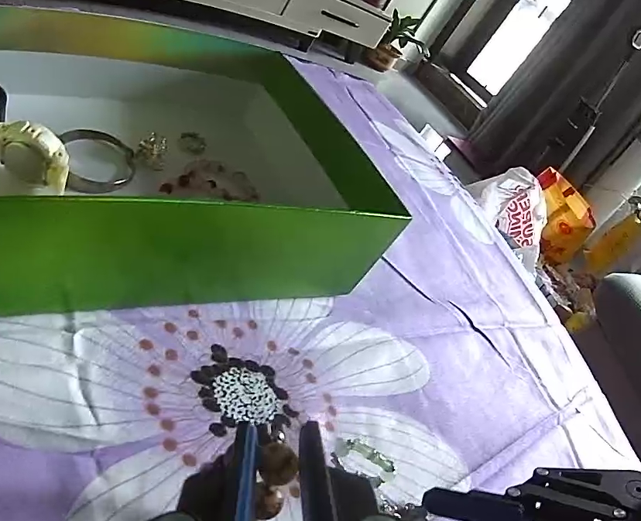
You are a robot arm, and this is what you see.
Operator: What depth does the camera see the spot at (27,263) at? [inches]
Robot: That's 6.5 in.
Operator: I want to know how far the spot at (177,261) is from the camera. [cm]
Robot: About 21.1 cm.
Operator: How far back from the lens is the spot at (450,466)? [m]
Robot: I'd say 0.261 m.
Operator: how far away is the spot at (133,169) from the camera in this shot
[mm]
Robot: 291 mm, roughly.
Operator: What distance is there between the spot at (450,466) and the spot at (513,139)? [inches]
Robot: Around 92.6 in.
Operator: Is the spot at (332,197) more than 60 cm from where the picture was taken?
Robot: Nope
